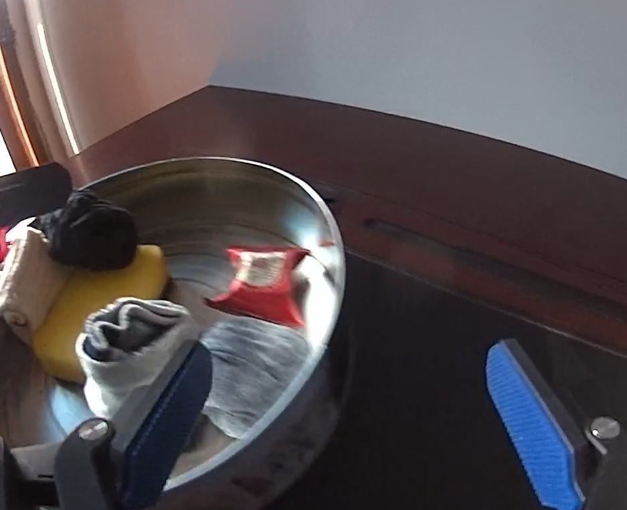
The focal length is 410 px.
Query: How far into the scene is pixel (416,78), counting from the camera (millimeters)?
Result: 458 millimeters.
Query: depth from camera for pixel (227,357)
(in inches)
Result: 7.4 inches.
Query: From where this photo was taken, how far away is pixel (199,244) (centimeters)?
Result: 32.8 centimeters.
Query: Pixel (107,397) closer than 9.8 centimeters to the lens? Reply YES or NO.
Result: NO.
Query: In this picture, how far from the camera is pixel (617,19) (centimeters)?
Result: 27.0 centimeters.
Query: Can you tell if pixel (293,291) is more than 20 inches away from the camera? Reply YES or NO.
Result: NO.
